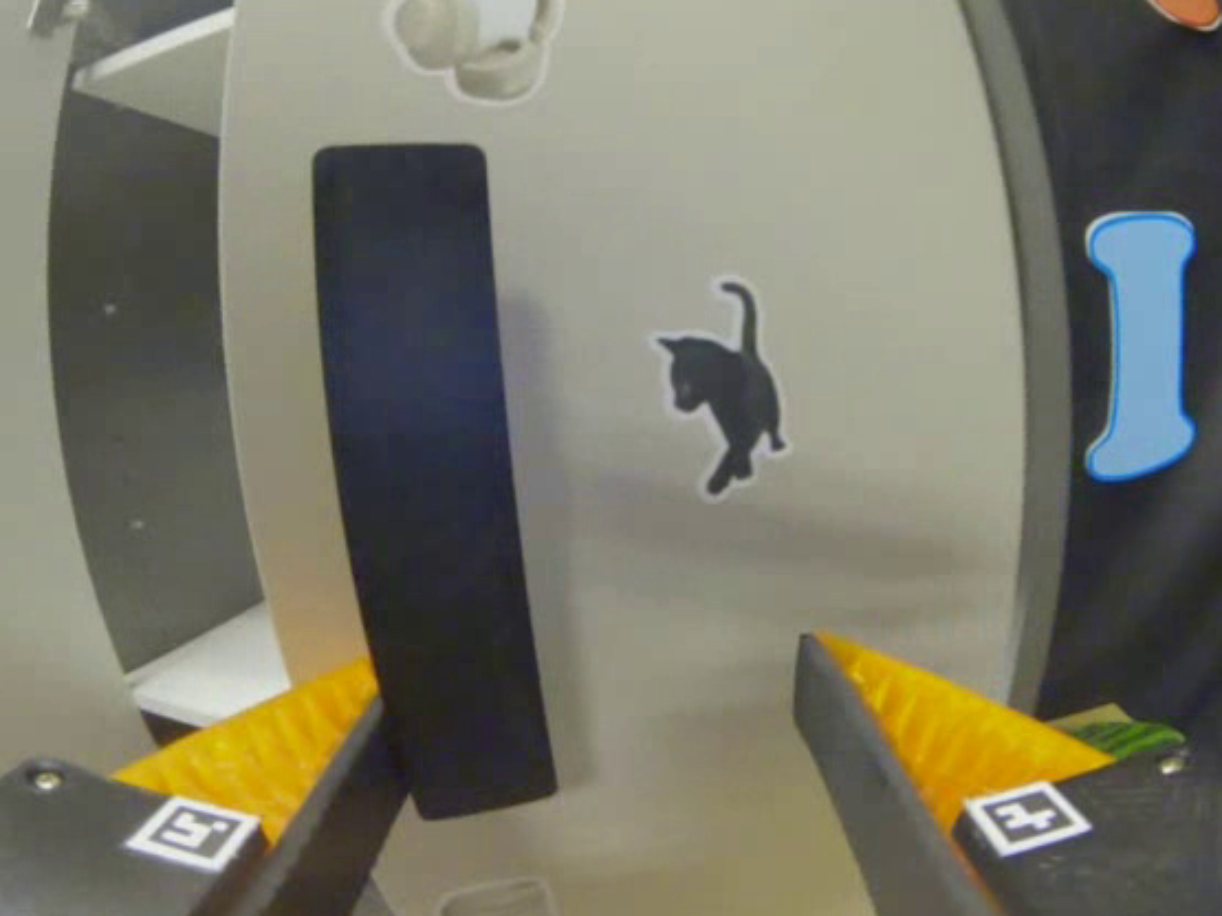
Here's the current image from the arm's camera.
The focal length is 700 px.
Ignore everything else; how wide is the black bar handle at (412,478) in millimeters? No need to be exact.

31

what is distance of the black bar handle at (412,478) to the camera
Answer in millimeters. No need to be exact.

114

